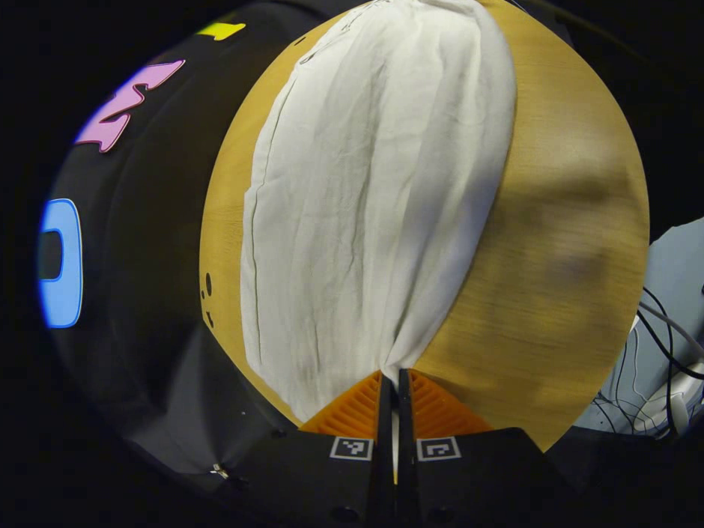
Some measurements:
Between the wooden table at <564, 242> and the spot at <219, 397>, the one that comes first in depth is the wooden table at <564, 242>.
The spot at <267, 185> is farther from the camera than the spot at <517, 125> by 16 cm.
The spot at <592, 241> sits 7 cm from the camera.
The distance from the camera to the spot at <365, 150> exceeds that to the spot at <580, 337> by 9 cm.
A string stretched from the spot at <284, 197> to the wooden table at <564, 242> would measure 23 cm.
